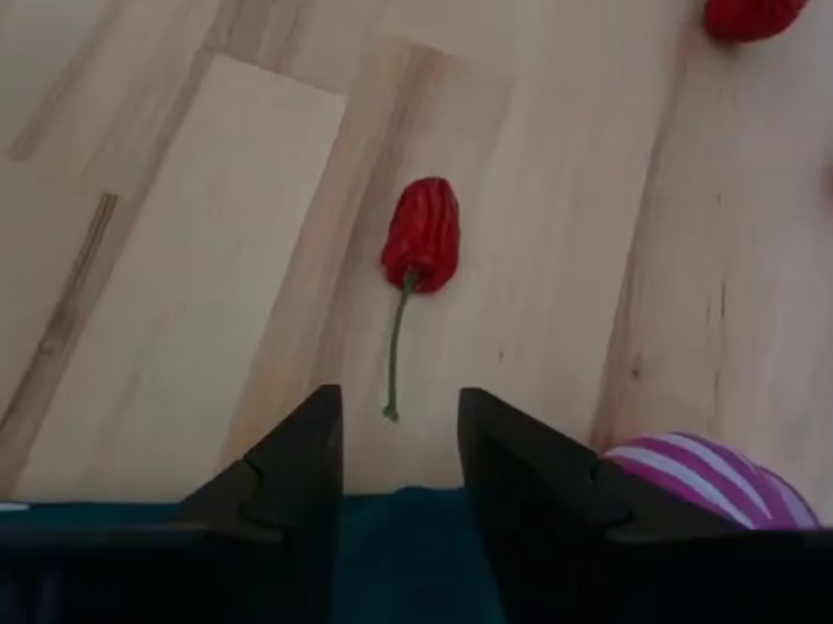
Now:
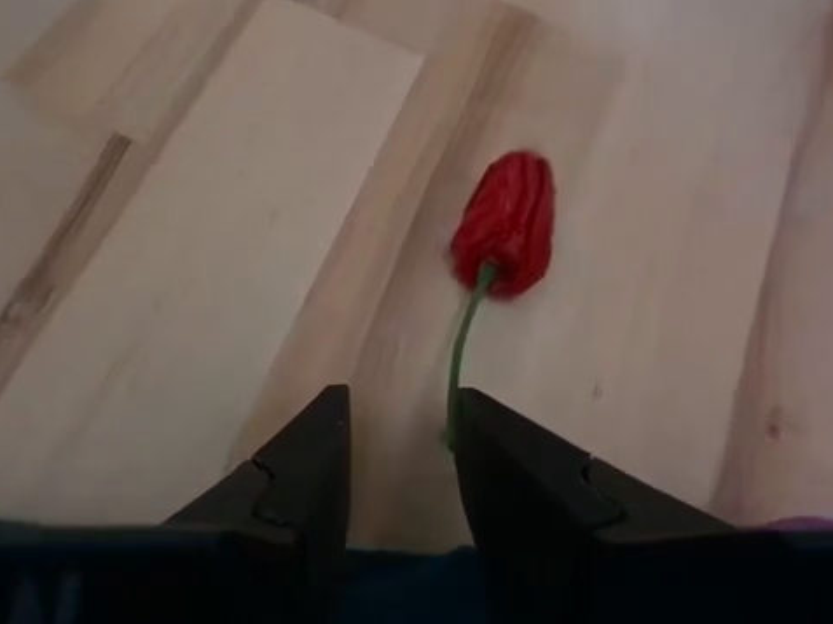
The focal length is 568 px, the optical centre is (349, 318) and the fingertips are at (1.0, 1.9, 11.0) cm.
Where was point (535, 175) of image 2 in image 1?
[438, 199]
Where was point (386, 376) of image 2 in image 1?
[340, 362]
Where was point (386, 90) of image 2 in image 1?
[319, 131]
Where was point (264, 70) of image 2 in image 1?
[218, 125]
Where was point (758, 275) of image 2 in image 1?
[625, 253]
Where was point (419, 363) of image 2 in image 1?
[366, 352]
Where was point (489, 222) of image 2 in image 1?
[407, 239]
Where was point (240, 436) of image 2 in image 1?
[233, 418]
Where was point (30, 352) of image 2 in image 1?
[65, 374]
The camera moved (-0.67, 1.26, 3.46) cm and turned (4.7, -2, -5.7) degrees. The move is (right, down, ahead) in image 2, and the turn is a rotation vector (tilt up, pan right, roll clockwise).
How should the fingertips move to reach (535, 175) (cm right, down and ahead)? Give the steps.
Match in image 1: (438, 199)
Lens distortion: small
Without the rotation = (438, 199) rotated by (-4.7, 2, 5.7) degrees = (466, 257)
Shift in y = 257 - 175 = 82 px
Pixels from centre = 257 - 318 = -61 px
Depth = (focal length * move down - pixels from centre * move ahead) / shift = (568 * 1.26 - (-61) * 3.46) / 82 = (715.68 - (-211.06)) / 82 = 926.74 / 82 = 11.3 cm
Right of the camera = (x - centre x) * depth / focal length = (535 - 349) * 11.3 / 568 = 3.7 cm
Down from the camera = (y - centre y) * depth / focal length = (175 - 318) * 11.3 / 568 = -2.8 cm
Offset = (right, down, depth) - fingertips = (3.7, -2.8, 11.3) - (1.0, 1.9, 11.0) = (2.7, -4.7, 0.3) cm
Between the fingers? no
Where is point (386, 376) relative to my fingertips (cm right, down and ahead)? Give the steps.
Match in image 1: (340, 362)
Lens distortion: small
Without the rotation = (340, 362) rotated by (-4.7, 2, 5.7) degrees = (353, 409)
Shift in x = 353 - 386 = -33 px
Pixels from centre = 353 - 349 = 4 px
Depth = (focal length * move right - pixels from centre * move ahead) / shift = (568 * (-0.67) - 4 * 3.46) / (-33) = (-380.56 - 13.84) / (-33) = -394.4 / (-33) = 12.0 cm
Right of the camera = (x - centre x) * depth / focal length = (386 - 349) * 12.0 / 568 = 0.8 cm
Down from the camera = (y - centre y) * depth / focal length = (376 - 318) * 12.0 / 568 = 1.2 cm
Offset = (right, down, depth) - fingertips = (0.8, 1.2, 12.0) - (1.0, 1.9, 11.0) = (-0.2, -0.7, 1.0) cm
Between the fingers? maybe
